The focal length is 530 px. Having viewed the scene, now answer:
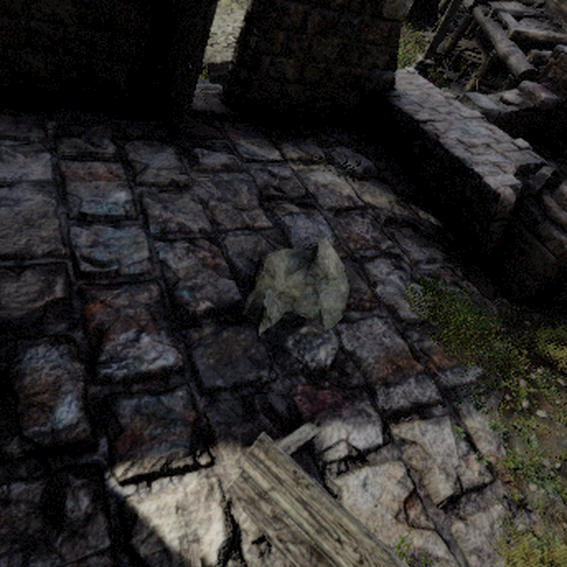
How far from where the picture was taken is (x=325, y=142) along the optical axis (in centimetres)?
980

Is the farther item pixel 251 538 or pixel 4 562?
pixel 251 538

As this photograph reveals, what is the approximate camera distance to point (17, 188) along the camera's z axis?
6221mm

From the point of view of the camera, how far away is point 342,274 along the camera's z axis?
22.8 ft

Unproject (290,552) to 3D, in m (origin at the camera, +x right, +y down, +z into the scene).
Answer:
(0.04, 2.12, 4.55)

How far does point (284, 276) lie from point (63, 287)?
8.31 ft

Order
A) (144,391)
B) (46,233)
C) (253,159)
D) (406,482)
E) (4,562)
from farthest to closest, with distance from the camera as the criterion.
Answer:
(253,159), (46,233), (406,482), (144,391), (4,562)

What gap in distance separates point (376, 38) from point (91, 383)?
7735 mm

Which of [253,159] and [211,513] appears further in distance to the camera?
[253,159]

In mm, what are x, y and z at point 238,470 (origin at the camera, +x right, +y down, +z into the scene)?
(-416, 1626, 4916)

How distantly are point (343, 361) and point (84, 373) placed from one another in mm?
2808

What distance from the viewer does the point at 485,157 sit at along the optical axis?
8232mm

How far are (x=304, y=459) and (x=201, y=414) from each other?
104 cm

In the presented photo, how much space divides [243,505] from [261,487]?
234 mm

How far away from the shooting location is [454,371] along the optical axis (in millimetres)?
6713

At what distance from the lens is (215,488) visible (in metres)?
4.74

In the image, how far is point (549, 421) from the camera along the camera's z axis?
21.3 feet

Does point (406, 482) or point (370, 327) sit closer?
point (406, 482)

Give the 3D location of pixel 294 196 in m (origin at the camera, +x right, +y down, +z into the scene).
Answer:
(0.16, -1.38, 8.17)

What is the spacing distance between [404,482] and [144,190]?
469cm

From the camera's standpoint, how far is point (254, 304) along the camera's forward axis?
245 inches

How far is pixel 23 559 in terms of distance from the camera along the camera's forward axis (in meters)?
3.92

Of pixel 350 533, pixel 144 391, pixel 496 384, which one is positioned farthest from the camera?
pixel 496 384
